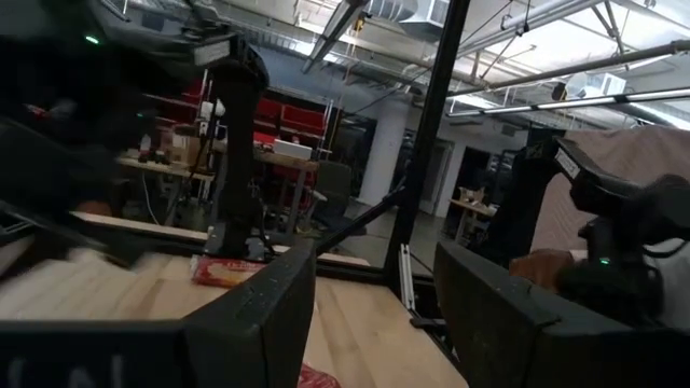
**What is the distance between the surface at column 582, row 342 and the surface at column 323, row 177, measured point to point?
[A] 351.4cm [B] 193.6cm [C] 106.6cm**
[A] 351.4cm

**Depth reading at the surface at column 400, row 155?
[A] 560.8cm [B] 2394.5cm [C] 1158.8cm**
[A] 560.8cm

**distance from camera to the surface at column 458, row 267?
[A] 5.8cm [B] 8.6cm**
[B] 8.6cm

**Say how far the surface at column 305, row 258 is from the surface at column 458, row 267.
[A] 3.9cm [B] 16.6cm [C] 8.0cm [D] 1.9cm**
[A] 3.9cm

